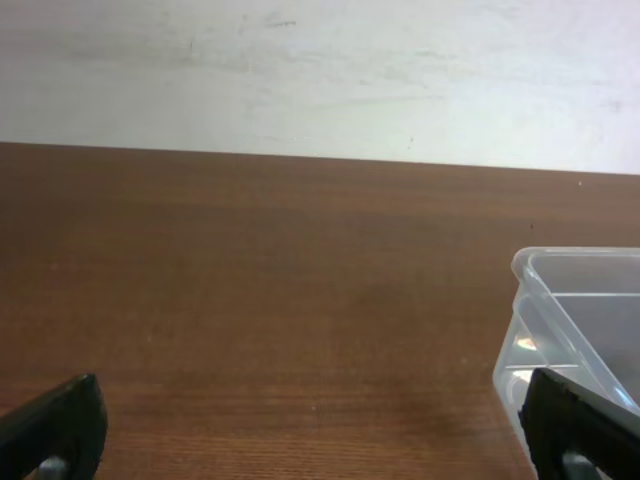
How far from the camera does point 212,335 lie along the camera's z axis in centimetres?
32.2

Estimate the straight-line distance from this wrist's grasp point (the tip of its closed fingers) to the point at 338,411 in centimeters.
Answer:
19.3

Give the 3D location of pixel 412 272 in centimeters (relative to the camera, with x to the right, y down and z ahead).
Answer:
(8.6, 3.0, 40.2)

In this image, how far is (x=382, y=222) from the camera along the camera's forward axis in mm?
478

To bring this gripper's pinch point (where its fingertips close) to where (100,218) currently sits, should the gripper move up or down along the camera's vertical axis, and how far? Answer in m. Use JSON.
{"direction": "up", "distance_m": 0.057}

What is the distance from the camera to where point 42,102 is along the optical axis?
0.572 meters

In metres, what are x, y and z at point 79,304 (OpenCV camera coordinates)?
(-0.190, 0.051, 0.340)

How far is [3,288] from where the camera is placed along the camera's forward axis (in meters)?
0.351

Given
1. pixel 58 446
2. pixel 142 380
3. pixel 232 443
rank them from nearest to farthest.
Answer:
pixel 58 446
pixel 232 443
pixel 142 380

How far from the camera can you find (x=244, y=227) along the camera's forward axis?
45.3cm

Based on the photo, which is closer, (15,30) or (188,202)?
(188,202)

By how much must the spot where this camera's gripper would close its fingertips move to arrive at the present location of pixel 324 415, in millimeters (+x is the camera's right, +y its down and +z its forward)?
(4, 76, 175)

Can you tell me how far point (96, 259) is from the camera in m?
0.391

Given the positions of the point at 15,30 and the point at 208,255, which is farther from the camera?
the point at 15,30

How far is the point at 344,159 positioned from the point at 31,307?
419mm

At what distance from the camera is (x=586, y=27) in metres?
0.533

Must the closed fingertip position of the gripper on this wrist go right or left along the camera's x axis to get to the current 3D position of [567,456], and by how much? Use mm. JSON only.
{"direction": "right", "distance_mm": 48}

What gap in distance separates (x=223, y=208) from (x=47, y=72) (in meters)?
0.313

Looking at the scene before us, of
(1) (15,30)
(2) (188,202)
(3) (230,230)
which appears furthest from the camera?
(1) (15,30)

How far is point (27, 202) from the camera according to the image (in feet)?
1.535

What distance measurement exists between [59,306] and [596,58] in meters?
0.666

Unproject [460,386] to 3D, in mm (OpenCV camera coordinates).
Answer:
(97, 100, 296)

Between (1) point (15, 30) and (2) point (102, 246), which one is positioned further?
(1) point (15, 30)

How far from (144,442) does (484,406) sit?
213mm

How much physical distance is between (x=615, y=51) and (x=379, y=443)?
577 millimetres

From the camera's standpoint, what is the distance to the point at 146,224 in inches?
17.47

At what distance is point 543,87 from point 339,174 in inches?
11.58
